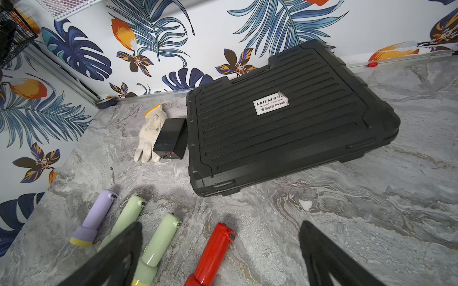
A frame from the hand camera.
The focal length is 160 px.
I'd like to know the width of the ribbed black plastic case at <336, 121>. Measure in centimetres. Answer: about 35.2 centimeters
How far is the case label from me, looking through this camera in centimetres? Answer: about 33.5 centimeters
